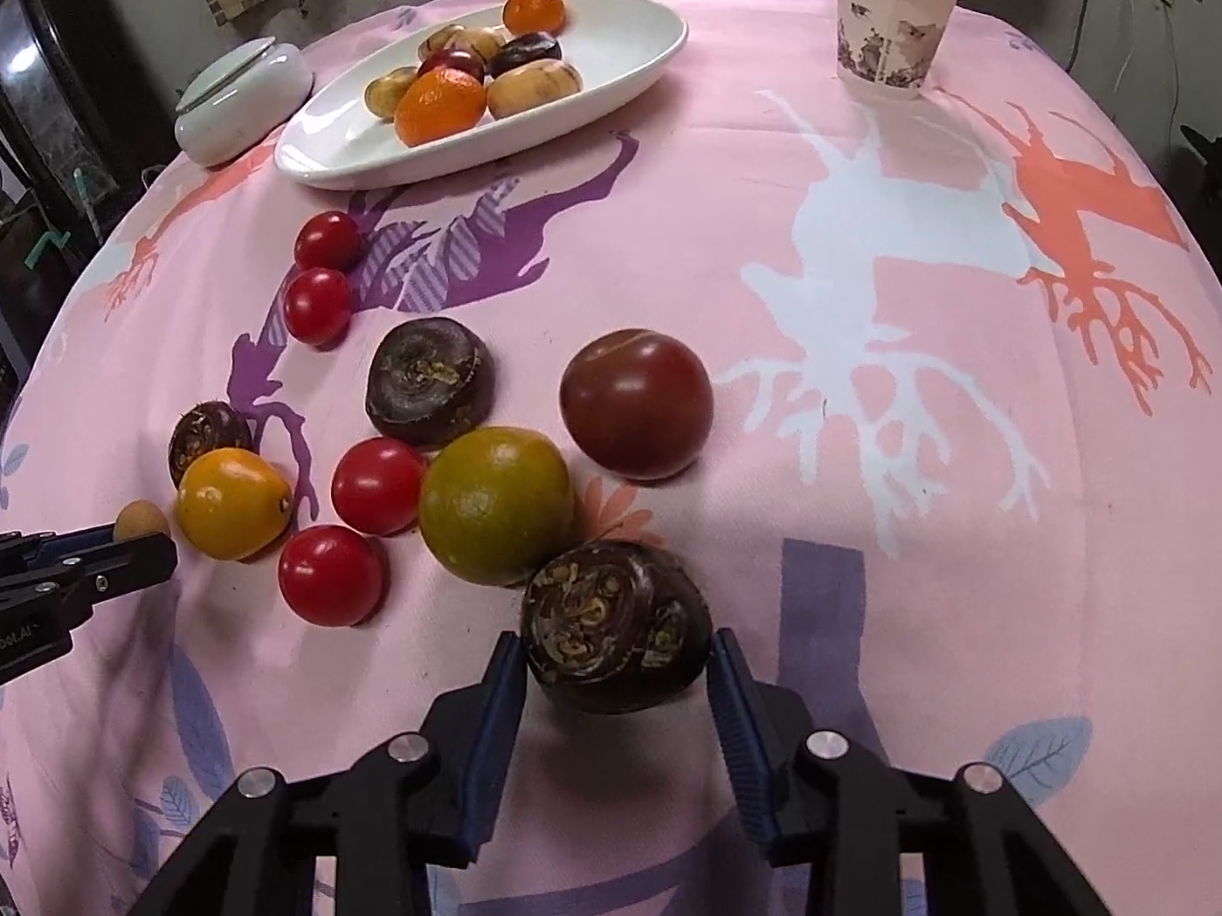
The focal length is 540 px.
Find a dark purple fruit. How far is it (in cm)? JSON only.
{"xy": [615, 618], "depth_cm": 11.2}
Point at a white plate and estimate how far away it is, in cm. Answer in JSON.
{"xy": [338, 129], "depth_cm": 25.3}
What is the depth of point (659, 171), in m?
0.20
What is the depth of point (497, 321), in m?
0.18
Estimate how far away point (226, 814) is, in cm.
5.3
